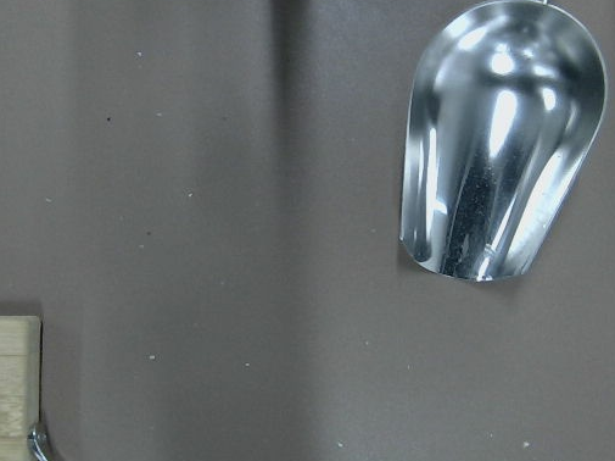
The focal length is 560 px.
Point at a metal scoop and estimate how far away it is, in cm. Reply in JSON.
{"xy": [503, 143], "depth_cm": 30.1}
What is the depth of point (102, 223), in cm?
33.6
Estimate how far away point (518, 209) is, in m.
0.30
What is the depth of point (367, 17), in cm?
33.7
